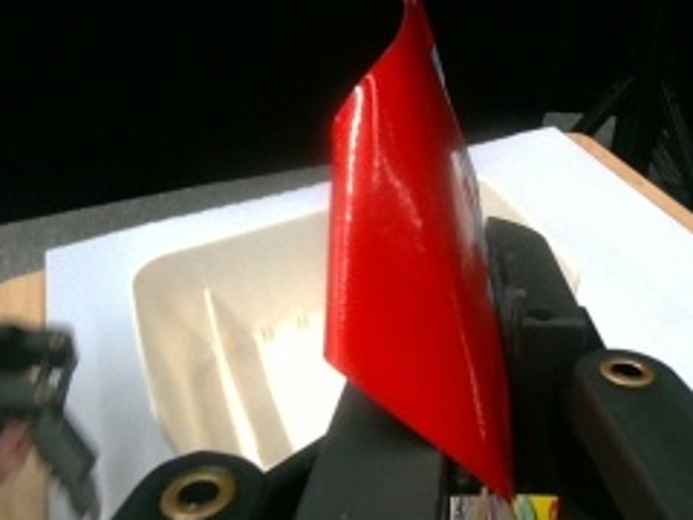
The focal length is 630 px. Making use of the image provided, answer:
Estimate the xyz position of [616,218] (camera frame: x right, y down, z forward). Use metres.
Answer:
(0.235, -0.036, 0.522)

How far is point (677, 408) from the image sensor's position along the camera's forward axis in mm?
62

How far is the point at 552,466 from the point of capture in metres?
0.079

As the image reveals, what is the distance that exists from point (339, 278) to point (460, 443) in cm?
2.2

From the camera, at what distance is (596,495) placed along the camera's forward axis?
7.0 cm

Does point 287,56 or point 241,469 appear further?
point 287,56

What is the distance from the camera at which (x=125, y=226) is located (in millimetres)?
1638

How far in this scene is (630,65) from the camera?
1.458 metres

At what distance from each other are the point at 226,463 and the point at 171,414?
28.5cm

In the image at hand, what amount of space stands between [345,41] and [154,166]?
50.5 cm

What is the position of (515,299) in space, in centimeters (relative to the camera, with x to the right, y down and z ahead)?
(2.3, 0.5, 8.2)

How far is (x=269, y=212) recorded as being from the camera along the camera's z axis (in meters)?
0.560

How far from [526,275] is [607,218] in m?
0.482

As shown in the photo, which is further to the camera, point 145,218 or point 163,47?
point 145,218

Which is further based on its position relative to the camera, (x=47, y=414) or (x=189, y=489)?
(x=47, y=414)

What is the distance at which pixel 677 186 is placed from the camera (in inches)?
59.29

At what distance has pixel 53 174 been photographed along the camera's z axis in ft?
4.598

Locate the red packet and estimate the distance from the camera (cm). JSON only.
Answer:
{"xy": [417, 258], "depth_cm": 6.9}
